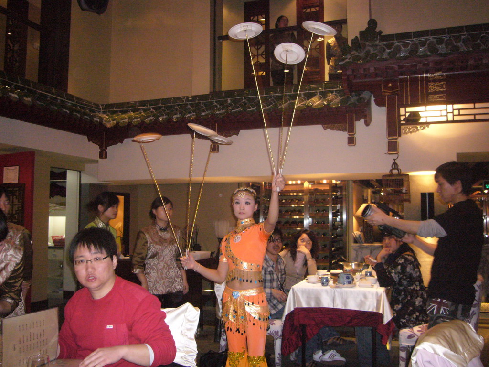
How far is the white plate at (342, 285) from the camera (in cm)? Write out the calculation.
Opposite edges: (328, 285), (356, 286)
True size ≈ 24.9 cm
Size in the image = √((356 - 328)² + (286 - 285)²) = 28 px
Focal length ≈ 390 px
Distance from the camera = focal length · true size / size in the image = 390 · 24.9 / 28 = 346.8 cm
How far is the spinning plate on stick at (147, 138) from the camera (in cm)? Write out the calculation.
Opposite edges: (132, 140), (161, 136)
True size ≈ 23.4 cm
Size in the image = √((161 - 132)² + (140 - 136)²) = 29 px
Distance from the camera = focal length · true size / size in the image = 390 · 23.4 / 29 = 314.7 cm
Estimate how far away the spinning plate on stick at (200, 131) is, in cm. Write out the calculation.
Opposite edges: (187, 123), (216, 136)
True size ≈ 20.5 cm
Size in the image = √((216 - 187)² + (136 - 123)²) = 32 px
Distance from the camera = focal length · true size / size in the image = 390 · 20.5 / 32 = 249.8 cm
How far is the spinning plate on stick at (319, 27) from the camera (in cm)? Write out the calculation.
Opposite edges: (302, 22), (335, 34)
True size ≈ 21.5 cm
Size in the image = √((335 - 302)² + (34 - 22)²) = 35 px
Distance from the camera = focal length · true size / size in the image = 390 · 21.5 / 35 = 239.6 cm
